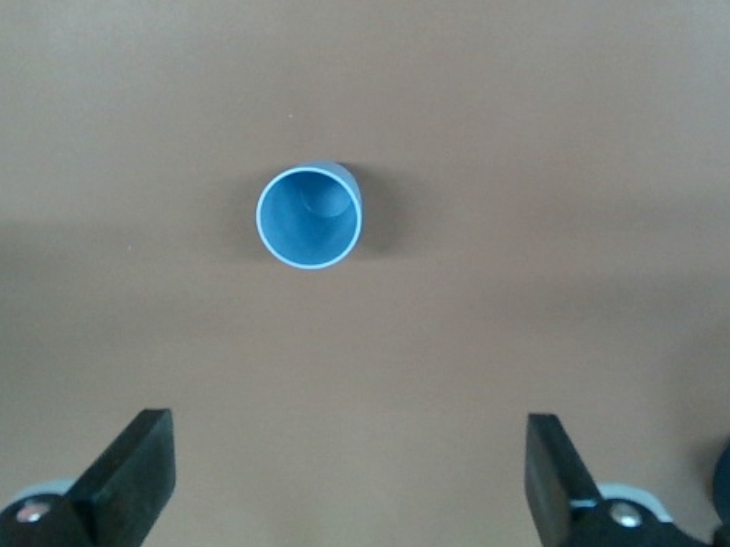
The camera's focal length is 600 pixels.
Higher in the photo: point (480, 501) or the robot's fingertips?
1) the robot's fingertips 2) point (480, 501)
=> 1) the robot's fingertips
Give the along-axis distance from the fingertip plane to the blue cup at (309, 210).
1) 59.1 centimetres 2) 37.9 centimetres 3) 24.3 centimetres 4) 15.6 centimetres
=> 2) 37.9 centimetres
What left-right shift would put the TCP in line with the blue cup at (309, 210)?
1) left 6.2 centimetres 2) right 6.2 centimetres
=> 1) left 6.2 centimetres
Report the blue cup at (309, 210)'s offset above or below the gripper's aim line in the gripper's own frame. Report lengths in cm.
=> Up 1.5 centimetres.
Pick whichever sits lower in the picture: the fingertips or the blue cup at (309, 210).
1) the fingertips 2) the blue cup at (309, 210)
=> 1) the fingertips
